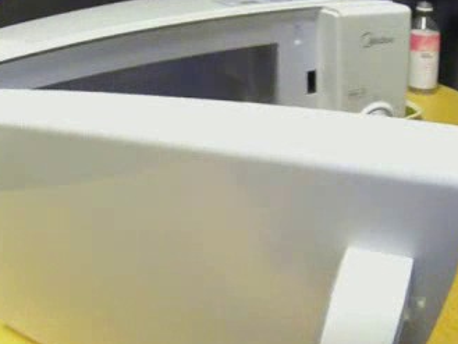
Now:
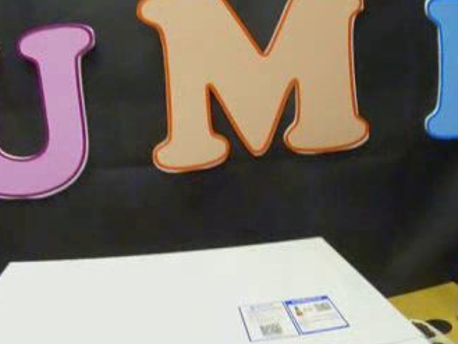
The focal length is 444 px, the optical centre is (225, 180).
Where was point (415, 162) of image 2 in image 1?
out of view
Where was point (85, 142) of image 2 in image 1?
out of view
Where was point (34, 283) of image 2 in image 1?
[5, 34]
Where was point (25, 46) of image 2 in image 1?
out of view
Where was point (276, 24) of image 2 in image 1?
out of view
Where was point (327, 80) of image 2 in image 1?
out of view
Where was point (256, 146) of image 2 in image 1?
out of view
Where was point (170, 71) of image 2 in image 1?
out of view
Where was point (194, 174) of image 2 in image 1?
out of view
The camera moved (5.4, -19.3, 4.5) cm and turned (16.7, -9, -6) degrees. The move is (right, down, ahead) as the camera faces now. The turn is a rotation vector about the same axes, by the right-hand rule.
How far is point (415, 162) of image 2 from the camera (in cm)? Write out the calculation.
In image 1: out of view, so can't triangulate
Estimated depth ≈ 69.9 cm
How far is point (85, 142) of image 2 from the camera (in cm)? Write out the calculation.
In image 1: out of view, so can't triangulate
Estimated depth ≈ 63.4 cm
